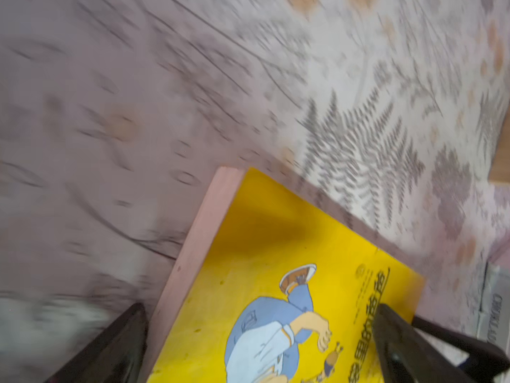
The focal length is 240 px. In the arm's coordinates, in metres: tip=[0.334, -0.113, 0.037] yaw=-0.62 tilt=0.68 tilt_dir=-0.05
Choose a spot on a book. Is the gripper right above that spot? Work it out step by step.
Book: at (277, 286)
Going straight down, the gripper lands at: (247, 306)
Gap right in the picture ≈ 0.016 m
Gap up in the picture ≈ 0.004 m
Picture right, in the arm's axes = (cos(yaw), sin(yaw)) = (cos(-0.62), sin(-0.62)) = (0.814, -0.581)
Picture up, in the arm's axes = (-sin(yaw), cos(yaw)) = (0.581, 0.814)
Move = gap right · picture right + gap up · picture up = 0.016 · (0.814, -0.581) + 0.004 · (0.581, 0.814) = (0.015, -0.006) m
Goal = tip + move = (0.334, -0.113) + (0.015, -0.006) = (0.349, -0.119) m
Length of the move = √(0.015² + (-0.006)²) = 0.016 m
Lined up (within 0.02 m)? 0.016 < 0.02, so yes
